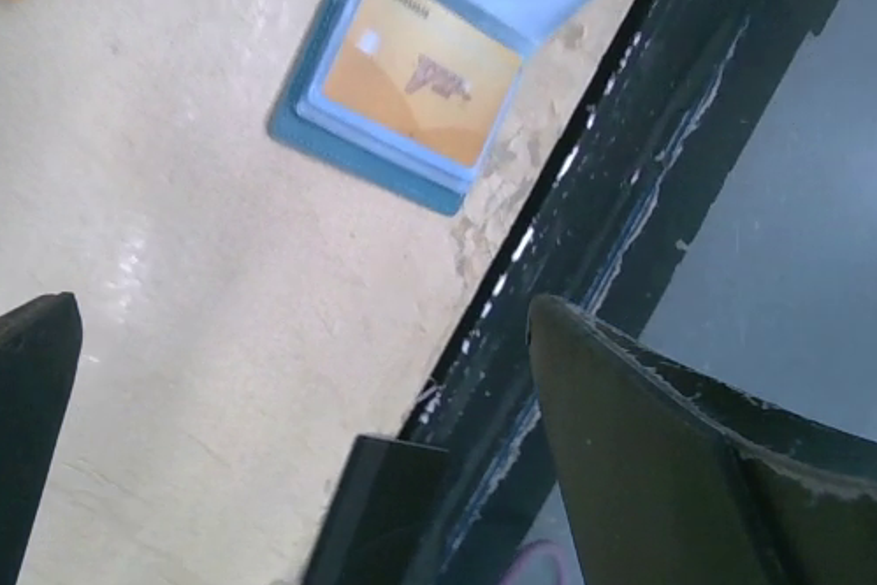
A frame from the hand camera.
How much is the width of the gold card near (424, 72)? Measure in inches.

2.1

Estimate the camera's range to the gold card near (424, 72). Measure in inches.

12.1

